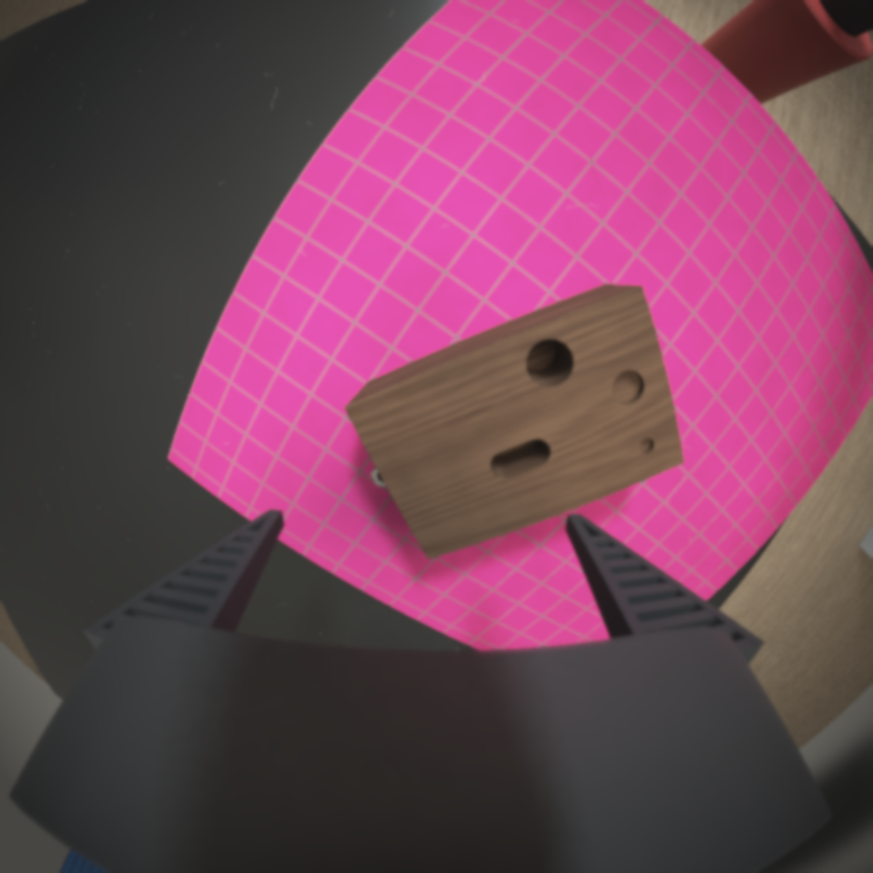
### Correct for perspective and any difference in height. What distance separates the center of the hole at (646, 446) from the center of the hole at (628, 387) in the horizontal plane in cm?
roughly 3.0 cm

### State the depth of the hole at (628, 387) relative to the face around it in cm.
roughly 0.5 cm

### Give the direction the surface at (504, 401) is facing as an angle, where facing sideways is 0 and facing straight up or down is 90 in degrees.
roughly 90°

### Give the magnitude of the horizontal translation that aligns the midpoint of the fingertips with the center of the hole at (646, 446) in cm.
roughly 9.6 cm

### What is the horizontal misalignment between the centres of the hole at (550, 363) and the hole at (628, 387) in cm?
roughly 3.7 cm

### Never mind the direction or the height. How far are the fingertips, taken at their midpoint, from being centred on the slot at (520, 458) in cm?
roughly 3.7 cm

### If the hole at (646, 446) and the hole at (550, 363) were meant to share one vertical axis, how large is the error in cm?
roughly 6.1 cm

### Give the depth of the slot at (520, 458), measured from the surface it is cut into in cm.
roughly 2.5 cm

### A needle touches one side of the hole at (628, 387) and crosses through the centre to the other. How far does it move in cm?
roughly 1.5 cm

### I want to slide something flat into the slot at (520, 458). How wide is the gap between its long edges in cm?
roughly 1.3 cm

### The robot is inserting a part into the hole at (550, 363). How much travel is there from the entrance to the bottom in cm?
roughly 3.4 cm

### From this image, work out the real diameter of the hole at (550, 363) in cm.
roughly 2.0 cm

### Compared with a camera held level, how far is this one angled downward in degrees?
roughly 68°

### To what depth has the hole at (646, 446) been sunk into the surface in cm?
roughly 0.3 cm

